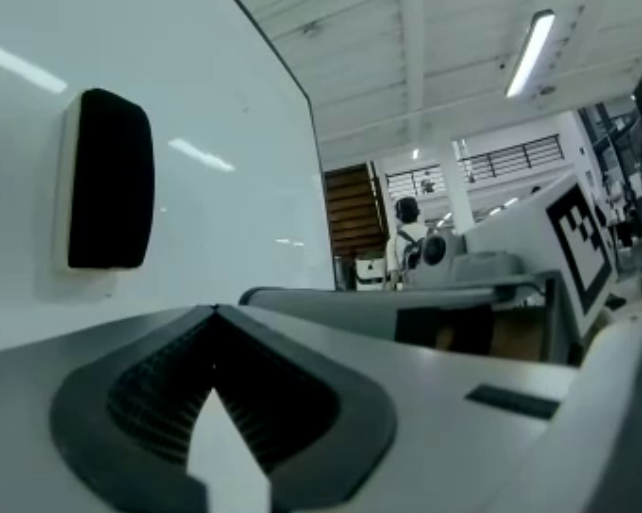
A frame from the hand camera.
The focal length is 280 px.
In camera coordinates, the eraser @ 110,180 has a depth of 0.131 m.
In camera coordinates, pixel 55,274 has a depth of 0.119 m.
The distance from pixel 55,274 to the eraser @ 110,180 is 0.066 m.
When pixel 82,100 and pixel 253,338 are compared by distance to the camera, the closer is pixel 253,338.
